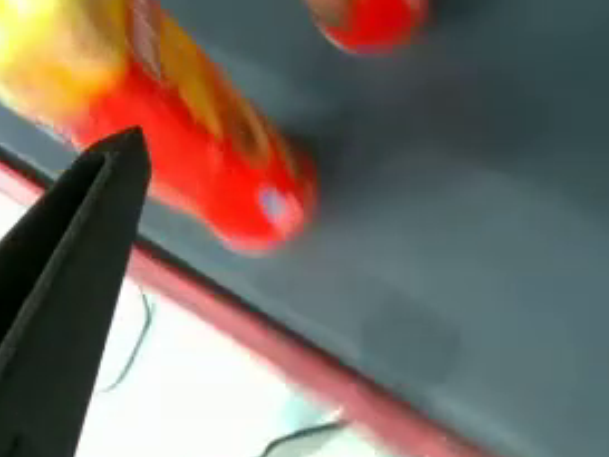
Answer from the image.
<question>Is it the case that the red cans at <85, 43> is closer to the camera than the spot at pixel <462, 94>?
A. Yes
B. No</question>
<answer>A.</answer>
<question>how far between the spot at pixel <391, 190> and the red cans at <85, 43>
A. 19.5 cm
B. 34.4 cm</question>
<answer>A.</answer>
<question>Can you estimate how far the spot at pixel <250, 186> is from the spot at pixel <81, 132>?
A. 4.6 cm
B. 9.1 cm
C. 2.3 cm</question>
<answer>B.</answer>
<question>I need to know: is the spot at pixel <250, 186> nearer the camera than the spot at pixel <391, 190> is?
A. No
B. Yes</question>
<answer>B.</answer>
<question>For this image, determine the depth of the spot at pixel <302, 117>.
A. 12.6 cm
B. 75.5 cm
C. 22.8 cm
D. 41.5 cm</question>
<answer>D.</answer>
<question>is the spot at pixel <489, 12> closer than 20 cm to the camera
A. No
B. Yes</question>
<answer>A.</answer>
